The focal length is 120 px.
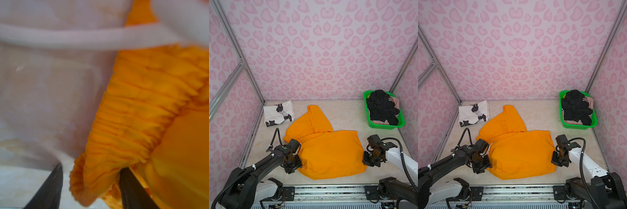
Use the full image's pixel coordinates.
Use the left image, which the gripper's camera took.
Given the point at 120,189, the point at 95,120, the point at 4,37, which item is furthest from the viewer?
the point at 120,189

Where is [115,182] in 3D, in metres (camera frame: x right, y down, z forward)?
(0.007, 0.052, 0.085)

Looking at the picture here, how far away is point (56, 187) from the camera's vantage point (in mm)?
74

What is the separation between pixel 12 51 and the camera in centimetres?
4.1

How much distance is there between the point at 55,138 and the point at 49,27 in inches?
2.18

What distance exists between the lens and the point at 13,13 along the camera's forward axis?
0.036 meters

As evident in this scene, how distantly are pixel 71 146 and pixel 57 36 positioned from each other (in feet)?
0.203

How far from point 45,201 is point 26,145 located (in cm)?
3.1

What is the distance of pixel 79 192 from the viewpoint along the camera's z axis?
79 millimetres

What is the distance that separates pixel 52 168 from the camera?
86 mm

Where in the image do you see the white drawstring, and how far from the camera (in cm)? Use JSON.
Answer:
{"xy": [54, 38], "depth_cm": 4.3}

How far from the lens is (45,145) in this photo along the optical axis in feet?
0.234

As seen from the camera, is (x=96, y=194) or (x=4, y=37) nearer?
(x=4, y=37)

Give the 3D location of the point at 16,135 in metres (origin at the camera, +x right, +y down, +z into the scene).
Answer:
(-0.051, 0.017, 0.062)

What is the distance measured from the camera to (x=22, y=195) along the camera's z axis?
99 millimetres

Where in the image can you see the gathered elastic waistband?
(136, 112)

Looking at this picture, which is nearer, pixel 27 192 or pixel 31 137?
pixel 31 137

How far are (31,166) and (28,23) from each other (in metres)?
0.085

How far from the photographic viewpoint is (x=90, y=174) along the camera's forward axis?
0.072m
